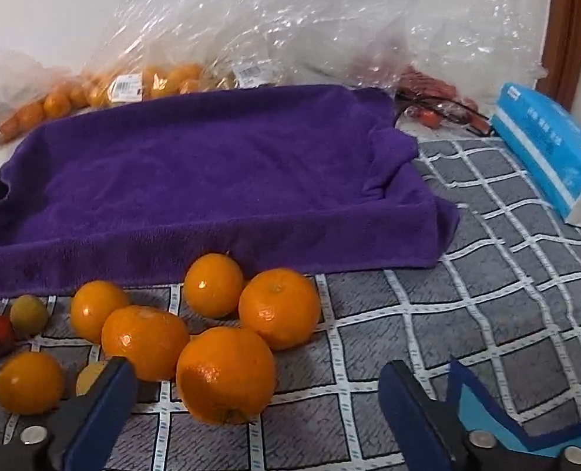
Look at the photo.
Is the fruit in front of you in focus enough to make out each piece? Yes, the fruit is clear enough that the individual pieces can be told apart.
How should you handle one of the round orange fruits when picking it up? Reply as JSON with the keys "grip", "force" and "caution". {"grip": "close the fingers on opposite sides of the fruit", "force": "gentle but firm", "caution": "avoid squashing it or knocking the neighbouring fruit so that it rolls"}
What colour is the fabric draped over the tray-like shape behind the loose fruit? Purple
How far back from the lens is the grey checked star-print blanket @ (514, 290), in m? 0.188
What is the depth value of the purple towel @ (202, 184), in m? 0.268
